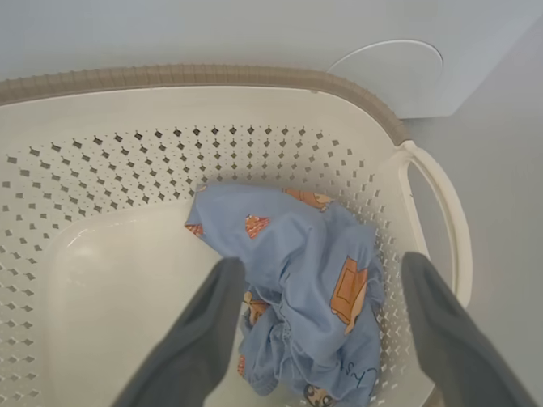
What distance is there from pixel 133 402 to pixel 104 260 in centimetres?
29.8

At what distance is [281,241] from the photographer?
0.279 m

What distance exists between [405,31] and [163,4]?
0.522ft

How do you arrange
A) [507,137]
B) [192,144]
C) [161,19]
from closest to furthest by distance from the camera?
[161,19] < [192,144] < [507,137]

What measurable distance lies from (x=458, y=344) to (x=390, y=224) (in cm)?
21.2

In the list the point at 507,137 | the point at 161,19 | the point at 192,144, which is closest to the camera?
the point at 161,19

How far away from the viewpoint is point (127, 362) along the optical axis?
32.2cm

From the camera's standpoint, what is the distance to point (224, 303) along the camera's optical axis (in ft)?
0.301

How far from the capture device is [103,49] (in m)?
0.256

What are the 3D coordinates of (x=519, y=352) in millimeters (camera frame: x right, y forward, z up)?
(232, 347, -142)

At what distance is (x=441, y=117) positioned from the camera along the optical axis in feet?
1.410

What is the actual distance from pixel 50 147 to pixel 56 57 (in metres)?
0.056

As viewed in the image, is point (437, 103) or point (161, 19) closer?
point (161, 19)

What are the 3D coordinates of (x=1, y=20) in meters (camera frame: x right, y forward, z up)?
(-0.143, 0.226, 0.097)

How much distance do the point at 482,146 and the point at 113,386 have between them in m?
0.421

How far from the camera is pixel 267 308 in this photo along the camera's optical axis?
0.305 meters

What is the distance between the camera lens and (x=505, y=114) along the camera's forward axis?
0.444 m

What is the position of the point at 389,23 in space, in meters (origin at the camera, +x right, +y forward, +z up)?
(0.080, 0.259, 0.123)

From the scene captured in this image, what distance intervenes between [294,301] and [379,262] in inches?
2.79

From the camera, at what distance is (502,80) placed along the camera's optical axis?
46.4 centimetres

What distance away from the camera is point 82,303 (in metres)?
0.333

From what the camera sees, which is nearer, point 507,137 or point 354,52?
point 354,52

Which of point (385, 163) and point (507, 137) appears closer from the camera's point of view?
point (385, 163)
